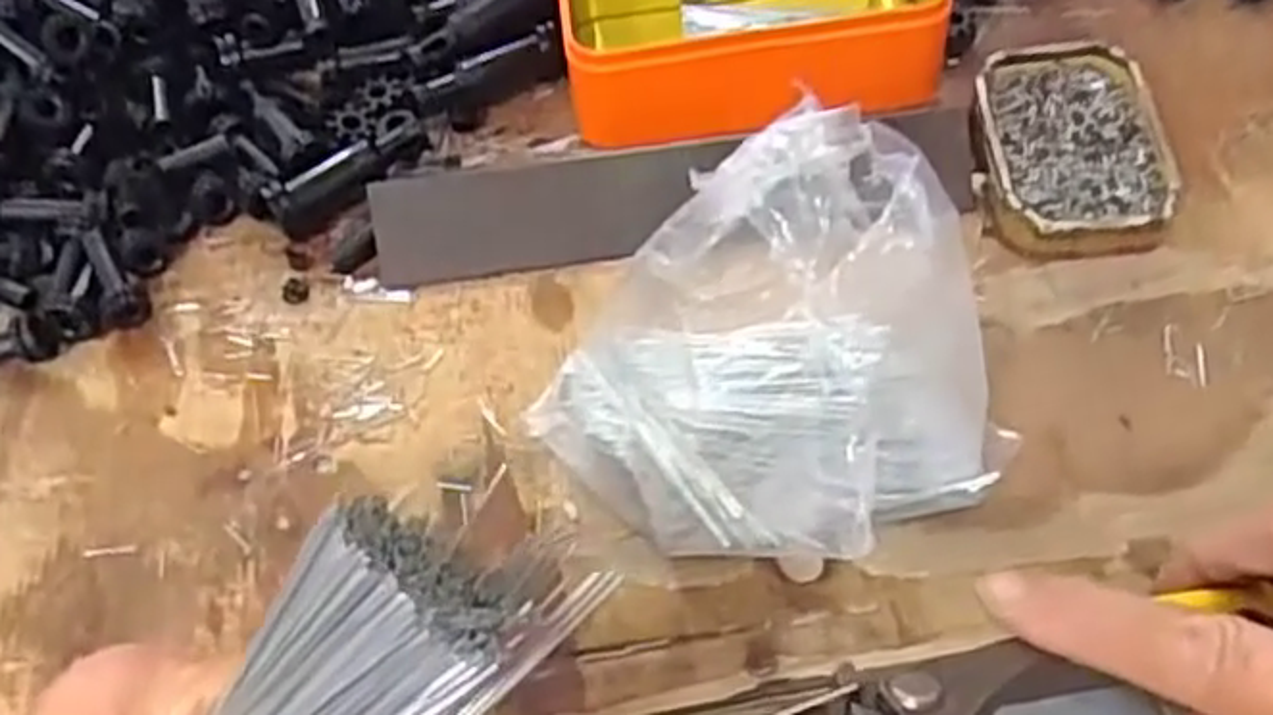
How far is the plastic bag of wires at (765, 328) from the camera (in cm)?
37.1
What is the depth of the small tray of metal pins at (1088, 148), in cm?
44.5
